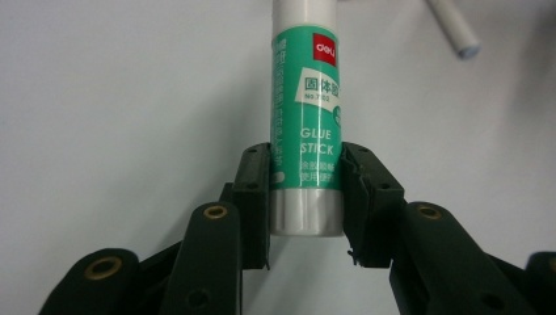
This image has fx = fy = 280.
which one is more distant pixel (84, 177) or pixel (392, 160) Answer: pixel (392, 160)
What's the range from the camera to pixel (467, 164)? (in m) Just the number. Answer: 0.164
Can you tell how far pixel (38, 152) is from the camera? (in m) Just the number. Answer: 0.140
